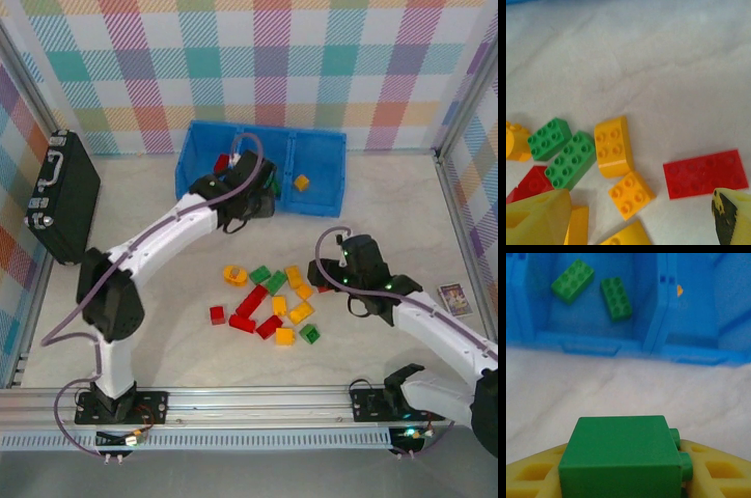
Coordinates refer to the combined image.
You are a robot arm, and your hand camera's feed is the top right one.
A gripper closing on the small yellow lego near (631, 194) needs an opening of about 3.4 centimeters.
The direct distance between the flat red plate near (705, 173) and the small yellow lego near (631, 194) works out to 6.8 centimeters.
